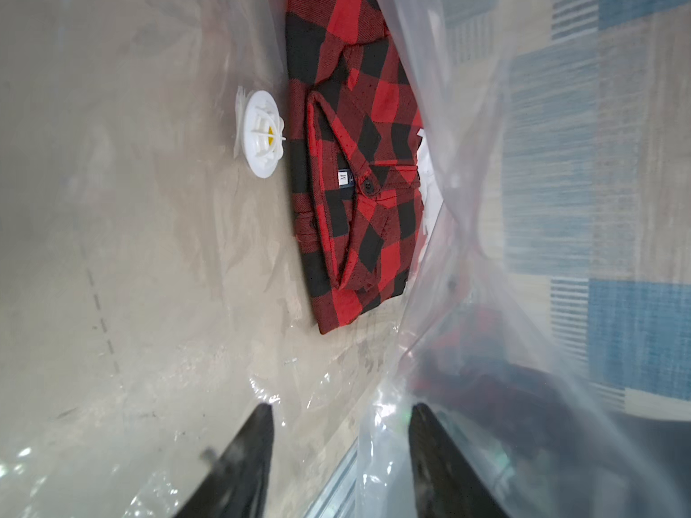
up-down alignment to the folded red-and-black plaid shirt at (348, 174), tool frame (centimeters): up by 2.0
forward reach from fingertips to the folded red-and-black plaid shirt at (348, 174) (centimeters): 22.0
